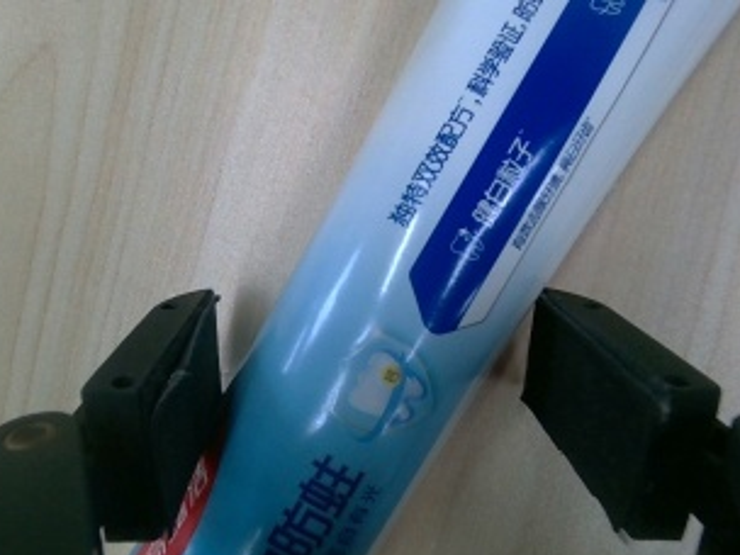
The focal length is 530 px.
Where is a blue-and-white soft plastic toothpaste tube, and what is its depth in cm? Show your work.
Location: (541, 81)
Opposite edges: (328, 220), (506, 340)
Apparent size = √((506 − 328)² + (340 − 220)²) = 215 px
Actual size ≈ 3.7 cm
Depth = focal length × actual size / apparent size = 530 × 3.7 / 215 = 9.1 cm
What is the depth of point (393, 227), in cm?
8.6
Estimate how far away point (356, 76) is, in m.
0.117
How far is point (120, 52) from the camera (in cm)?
12.1
